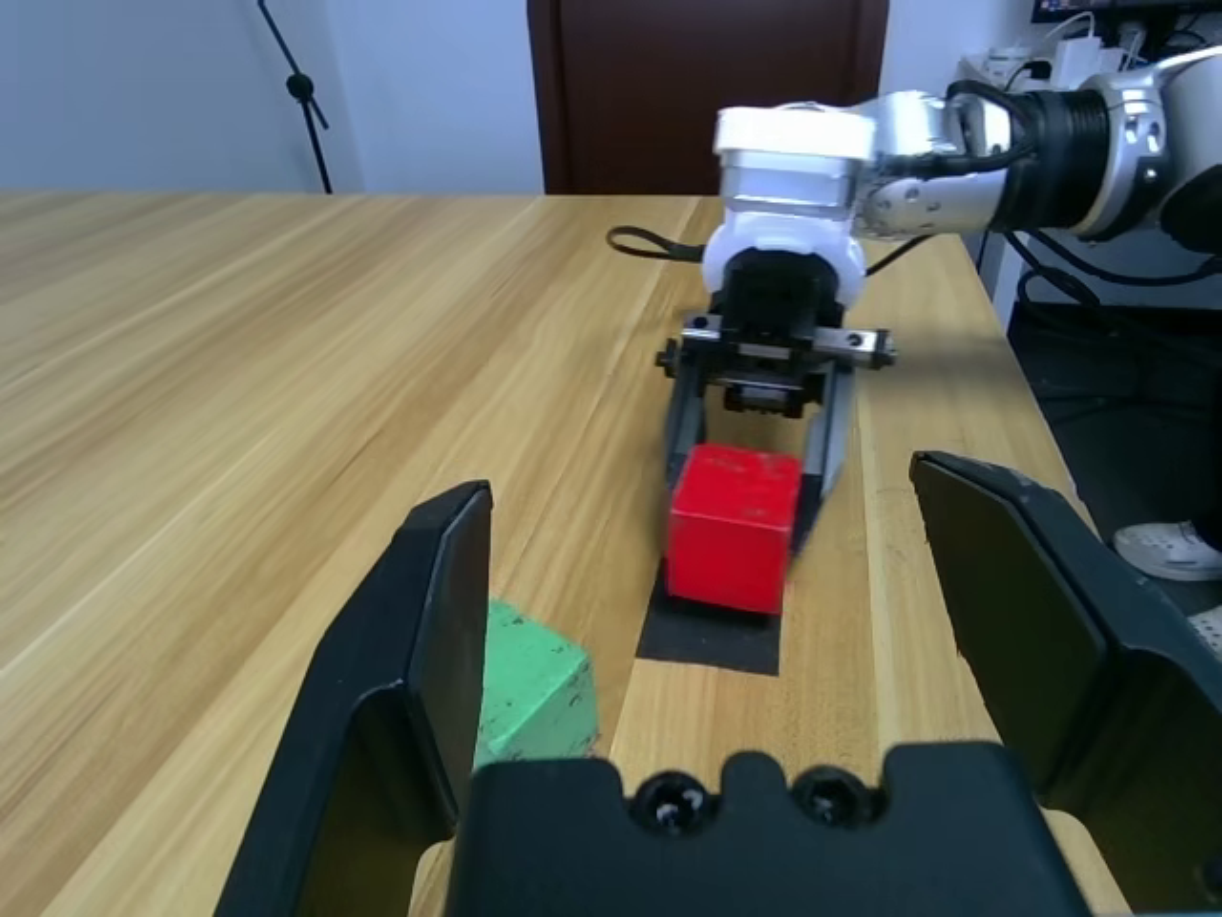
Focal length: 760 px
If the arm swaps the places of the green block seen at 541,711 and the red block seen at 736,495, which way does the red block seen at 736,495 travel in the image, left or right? left
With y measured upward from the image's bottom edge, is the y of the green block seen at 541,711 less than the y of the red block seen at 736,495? yes
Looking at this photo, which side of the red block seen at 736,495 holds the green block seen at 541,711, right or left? left
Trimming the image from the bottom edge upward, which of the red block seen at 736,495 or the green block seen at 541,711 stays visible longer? the red block
